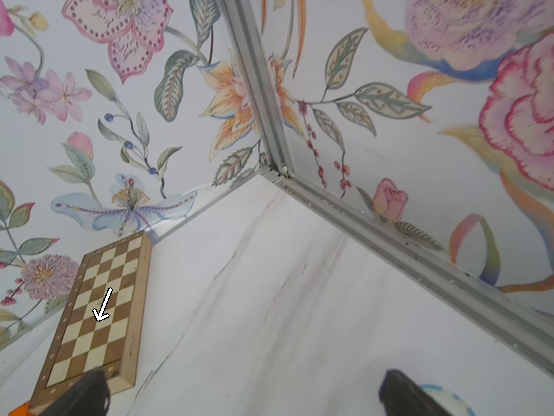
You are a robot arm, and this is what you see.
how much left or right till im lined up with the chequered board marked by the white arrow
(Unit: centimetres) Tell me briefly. Roughly 19.3 centimetres left for the chequered board marked by the white arrow.
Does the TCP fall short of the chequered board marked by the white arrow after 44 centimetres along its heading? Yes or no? no
